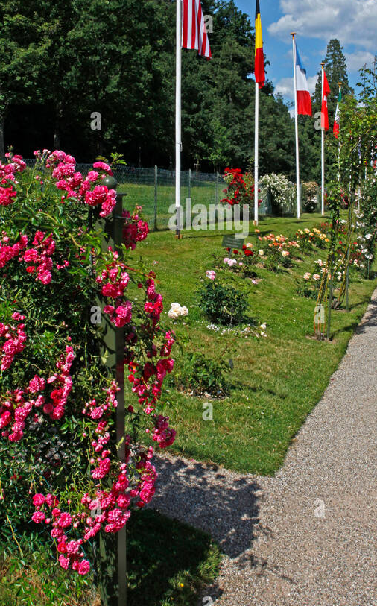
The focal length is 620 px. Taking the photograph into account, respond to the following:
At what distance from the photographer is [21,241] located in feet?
9.04

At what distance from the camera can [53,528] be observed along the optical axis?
2.73 m

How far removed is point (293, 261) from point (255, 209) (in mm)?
5121

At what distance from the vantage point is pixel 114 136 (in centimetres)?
3522

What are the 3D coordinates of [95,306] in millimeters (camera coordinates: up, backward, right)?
(-12, -2832, -416)

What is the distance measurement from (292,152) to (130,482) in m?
43.3

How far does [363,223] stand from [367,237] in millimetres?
366

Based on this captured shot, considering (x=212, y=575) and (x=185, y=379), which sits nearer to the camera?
(x=212, y=575)

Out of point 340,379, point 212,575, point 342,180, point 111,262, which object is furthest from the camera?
point 342,180

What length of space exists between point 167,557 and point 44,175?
95.6 inches

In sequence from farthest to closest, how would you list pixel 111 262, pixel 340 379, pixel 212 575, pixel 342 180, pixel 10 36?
pixel 10 36, pixel 342 180, pixel 340 379, pixel 212 575, pixel 111 262

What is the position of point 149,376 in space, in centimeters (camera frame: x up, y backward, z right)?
(-35, -308, -19)

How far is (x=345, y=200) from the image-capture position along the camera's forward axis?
11434 mm

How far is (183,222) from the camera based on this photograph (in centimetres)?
1774

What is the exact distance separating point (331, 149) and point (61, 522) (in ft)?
35.9

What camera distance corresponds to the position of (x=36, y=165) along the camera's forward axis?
305 centimetres

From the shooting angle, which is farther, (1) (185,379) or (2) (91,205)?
(1) (185,379)

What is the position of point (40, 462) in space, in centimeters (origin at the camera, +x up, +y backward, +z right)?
(-76, -311, -71)

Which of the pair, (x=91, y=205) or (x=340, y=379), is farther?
(x=340, y=379)

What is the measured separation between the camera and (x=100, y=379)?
9.43 ft

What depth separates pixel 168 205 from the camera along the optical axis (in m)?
18.6

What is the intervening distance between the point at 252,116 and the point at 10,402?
43.2m

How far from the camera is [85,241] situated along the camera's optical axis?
2784 mm
